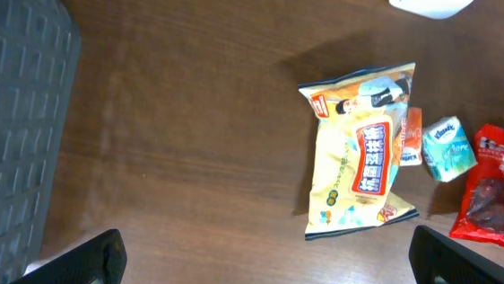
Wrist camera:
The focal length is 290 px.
If the gripper was sweeping leftward in the camera view to line up with the green-and-white Kleenex tissue pack and stopped now, which describes its error, overshot or stopped short?
Options: stopped short | overshot
overshot
To centre the green-and-white Kleenex tissue pack in the photo, should the camera be panned right or left?
Options: left | right
right
